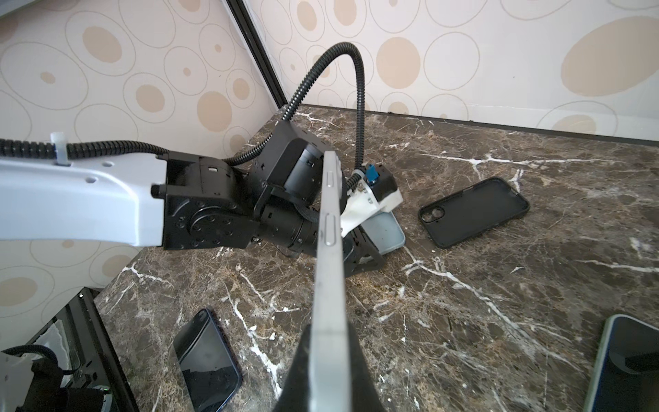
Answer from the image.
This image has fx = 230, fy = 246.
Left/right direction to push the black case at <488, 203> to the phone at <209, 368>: left.
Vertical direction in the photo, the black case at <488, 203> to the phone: down.
